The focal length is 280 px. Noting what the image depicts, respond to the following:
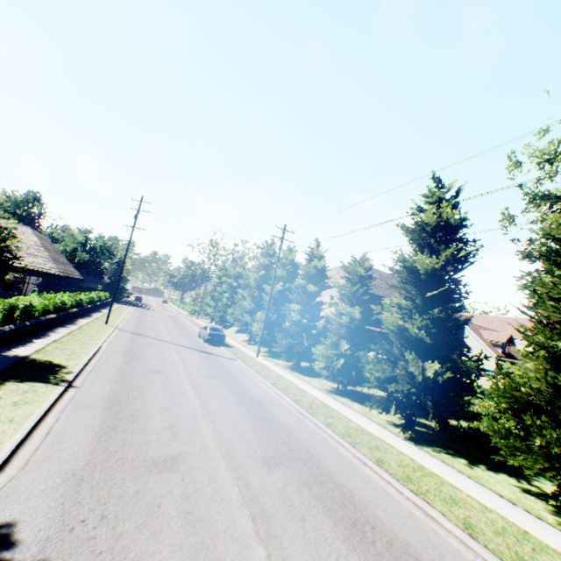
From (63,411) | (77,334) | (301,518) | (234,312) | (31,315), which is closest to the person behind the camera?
(301,518)

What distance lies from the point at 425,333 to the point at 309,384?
8170 mm

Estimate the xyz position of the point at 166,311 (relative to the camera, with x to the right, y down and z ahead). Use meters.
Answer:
(-24.88, 6.82, 61.47)

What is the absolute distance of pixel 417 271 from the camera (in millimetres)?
13281

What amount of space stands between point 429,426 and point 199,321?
4420 centimetres

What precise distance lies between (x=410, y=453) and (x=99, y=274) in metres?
66.9

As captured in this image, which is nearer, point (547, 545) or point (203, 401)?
point (547, 545)

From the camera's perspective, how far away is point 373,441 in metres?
10.3

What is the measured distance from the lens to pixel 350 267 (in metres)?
17.9

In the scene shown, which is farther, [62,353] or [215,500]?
[62,353]

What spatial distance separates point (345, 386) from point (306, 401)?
383 centimetres

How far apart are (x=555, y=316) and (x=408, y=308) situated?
5280 mm

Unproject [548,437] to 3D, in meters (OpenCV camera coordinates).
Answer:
(7.13, 4.19, 7.46)

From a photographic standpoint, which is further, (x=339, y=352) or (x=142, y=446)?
(x=339, y=352)

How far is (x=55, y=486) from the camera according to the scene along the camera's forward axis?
5.06 meters

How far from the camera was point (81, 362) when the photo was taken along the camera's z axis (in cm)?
1233

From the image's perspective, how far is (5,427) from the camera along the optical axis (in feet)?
20.9

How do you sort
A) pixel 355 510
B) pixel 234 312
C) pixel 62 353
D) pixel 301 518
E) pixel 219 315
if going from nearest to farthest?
pixel 301 518 < pixel 355 510 < pixel 62 353 < pixel 234 312 < pixel 219 315

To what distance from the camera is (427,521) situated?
20.8 ft

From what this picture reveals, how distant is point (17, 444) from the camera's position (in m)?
5.85

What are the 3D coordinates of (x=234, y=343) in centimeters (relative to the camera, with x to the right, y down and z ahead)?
(-500, 681, 3047)

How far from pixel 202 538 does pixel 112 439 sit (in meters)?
3.78

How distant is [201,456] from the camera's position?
705 cm
